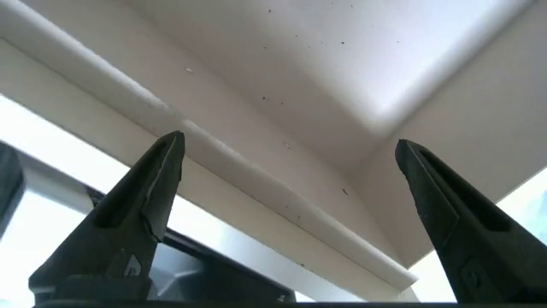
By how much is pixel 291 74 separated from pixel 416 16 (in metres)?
0.13

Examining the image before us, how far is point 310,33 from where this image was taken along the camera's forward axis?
25.8 cm

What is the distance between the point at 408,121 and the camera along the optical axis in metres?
0.29

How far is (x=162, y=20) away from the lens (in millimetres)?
241

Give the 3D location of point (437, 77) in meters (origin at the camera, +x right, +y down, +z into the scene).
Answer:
(0.169, -0.080, 0.283)

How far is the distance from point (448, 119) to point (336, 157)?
114mm

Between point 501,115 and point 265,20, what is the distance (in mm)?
209

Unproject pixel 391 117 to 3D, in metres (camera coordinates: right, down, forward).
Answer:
(0.130, -0.041, 0.300)

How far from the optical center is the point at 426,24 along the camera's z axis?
261 millimetres

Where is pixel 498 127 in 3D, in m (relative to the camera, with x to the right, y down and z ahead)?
(0.176, -0.022, 0.214)

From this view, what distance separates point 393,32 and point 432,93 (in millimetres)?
77

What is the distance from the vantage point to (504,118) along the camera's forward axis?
214mm

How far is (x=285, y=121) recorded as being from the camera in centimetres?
29.0

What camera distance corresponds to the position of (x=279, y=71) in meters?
0.27

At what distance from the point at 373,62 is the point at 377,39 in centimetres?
2.1

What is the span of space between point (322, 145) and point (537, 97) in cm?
17.6

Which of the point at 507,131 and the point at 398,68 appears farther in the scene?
the point at 398,68

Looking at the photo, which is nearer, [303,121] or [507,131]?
[507,131]

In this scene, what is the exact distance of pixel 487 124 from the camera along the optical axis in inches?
8.76

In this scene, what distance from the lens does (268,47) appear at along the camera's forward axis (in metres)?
0.26

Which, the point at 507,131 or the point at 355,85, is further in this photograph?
the point at 355,85
